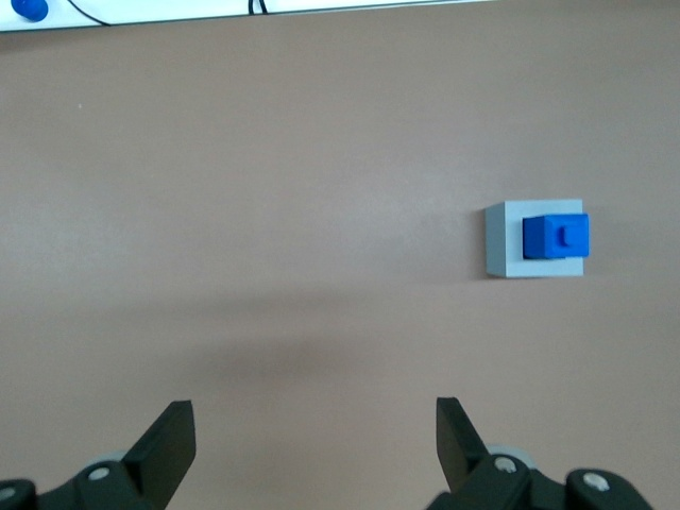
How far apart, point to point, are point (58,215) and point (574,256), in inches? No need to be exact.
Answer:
26 inches
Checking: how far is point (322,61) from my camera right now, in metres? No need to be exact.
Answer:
0.56 metres
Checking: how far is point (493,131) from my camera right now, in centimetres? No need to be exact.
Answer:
56 centimetres
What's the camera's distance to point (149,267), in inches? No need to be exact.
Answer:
23 inches
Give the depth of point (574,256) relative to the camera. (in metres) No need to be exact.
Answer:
0.43 metres
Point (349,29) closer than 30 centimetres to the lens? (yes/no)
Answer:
no
